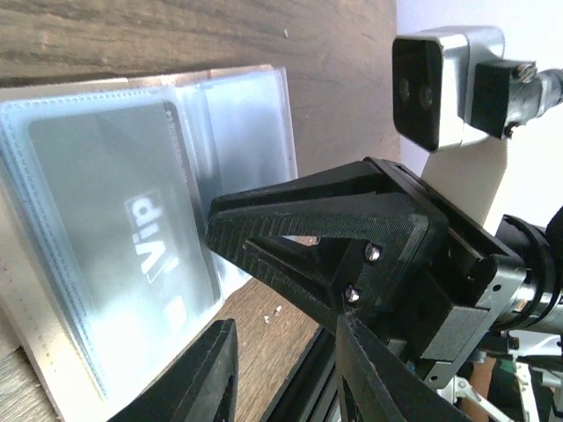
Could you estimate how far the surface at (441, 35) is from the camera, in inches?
4.5 inches.
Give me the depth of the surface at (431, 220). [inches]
4.9 inches.
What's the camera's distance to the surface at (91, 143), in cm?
10.1 centimeters.
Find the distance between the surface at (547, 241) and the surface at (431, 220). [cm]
8.0 centimeters.
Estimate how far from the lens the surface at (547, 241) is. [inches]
6.3 inches.
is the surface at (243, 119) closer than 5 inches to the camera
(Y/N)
N.
